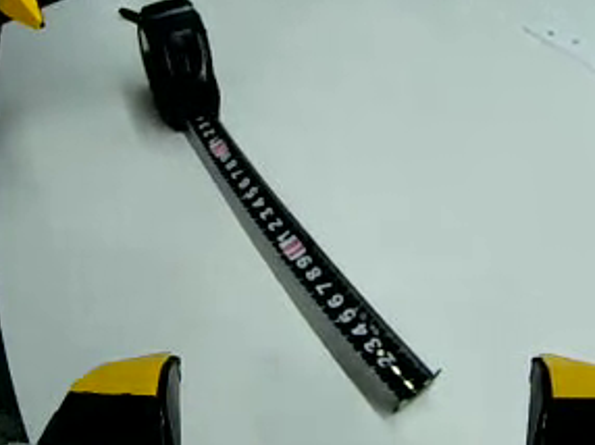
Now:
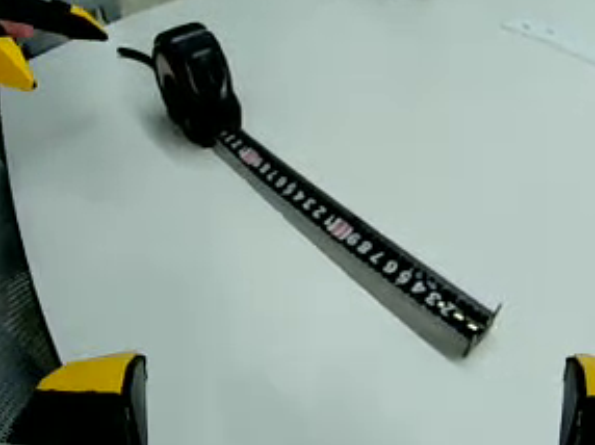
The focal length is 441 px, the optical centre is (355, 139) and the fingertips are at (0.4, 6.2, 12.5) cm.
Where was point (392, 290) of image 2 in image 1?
[331, 328]
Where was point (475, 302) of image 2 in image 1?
[416, 358]
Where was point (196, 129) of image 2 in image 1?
[168, 112]
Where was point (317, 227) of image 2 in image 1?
[269, 242]
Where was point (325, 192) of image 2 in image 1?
[284, 204]
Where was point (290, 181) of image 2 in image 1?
[252, 185]
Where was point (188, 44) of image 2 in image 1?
[169, 22]
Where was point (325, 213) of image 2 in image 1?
[281, 227]
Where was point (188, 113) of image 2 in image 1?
[164, 93]
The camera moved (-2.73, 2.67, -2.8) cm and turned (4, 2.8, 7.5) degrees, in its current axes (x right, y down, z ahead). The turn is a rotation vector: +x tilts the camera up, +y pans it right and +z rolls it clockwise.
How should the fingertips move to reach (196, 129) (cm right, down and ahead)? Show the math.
Match in image 1: (168, 112)
Lens distortion: too large to triangulate
Depth: about 32.7 cm
Right of the camera: about -12.4 cm
Down from the camera: about -0.8 cm
From the fingertips = (right, down, depth) - fingertips = (-12.4, -0.8, 32.7) - (0.4, 6.2, 12.5) = (-12.8, -7.0, 20.2) cm
If I closed now, would that point be between the fingertips? no
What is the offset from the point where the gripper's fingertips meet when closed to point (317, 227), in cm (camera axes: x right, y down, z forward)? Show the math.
Match in image 1: (269, 242)
Lens distortion: small
With the camera's turn undone = (269, 242) rotated by (-4, -2.8, -7.5) degrees = (261, 288)
Shift in y = 288 - 227 = 61 px
Pixels from centre = 288 - 139 = 149 px
Depth = (focal length * move down - pixels from centre * move ahead) / shift = (441 * 2.67 - 149 * (-2.8)) / 61 = (1177.47 - (-417.2)) / 61 = 1594.67 / 61 = 26.1 cm
Right of the camera = (x - centre x) * depth / focal length = (317 - 355) * 26.1 / 441 = -2.2 cm
Down from the camera = (y - centre y) * depth / focal length = (227 - 139) * 26.1 / 441 = 5.2 cm
From the fingertips = (right, down, depth) - fingertips = (-2.2, 5.2, 26.1) - (0.4, 6.2, 12.5) = (-2.6, -1.0, 13.6) cm
If I closed now, would that point be between the fingertips? no
